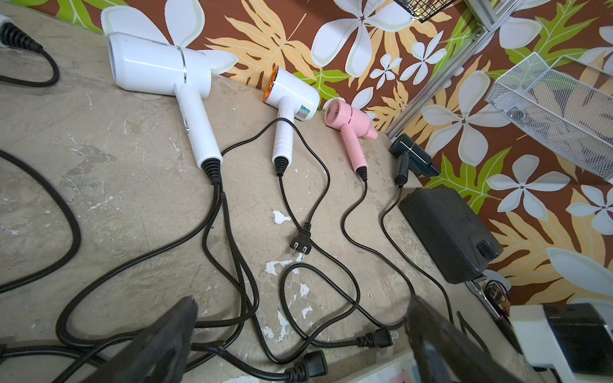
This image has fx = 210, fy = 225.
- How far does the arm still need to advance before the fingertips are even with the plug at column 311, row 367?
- 4.5 cm
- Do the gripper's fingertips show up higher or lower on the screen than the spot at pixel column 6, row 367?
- higher
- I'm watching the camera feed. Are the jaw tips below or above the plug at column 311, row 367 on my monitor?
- above
